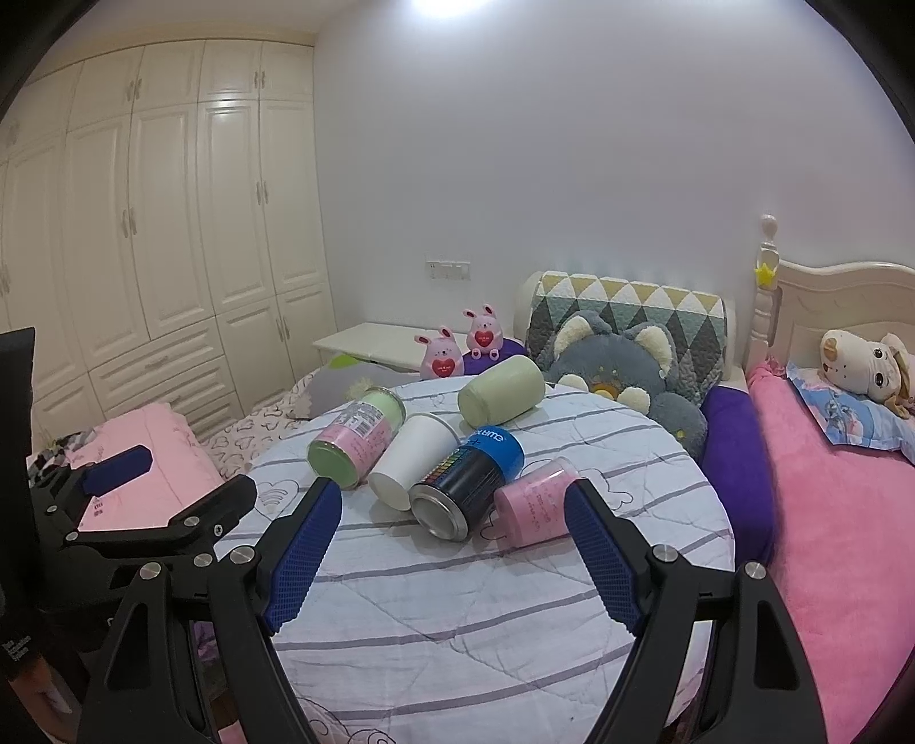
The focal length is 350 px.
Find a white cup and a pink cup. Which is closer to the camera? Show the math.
White cup: pixel (424, 440), depth ≈ 35.0 cm
Pink cup: pixel (529, 505), depth ≈ 26.6 cm
Comparison: 26.6 < 35.0
Answer: pink cup
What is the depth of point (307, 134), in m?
1.600
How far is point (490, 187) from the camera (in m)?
1.240
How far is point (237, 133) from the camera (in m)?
1.266
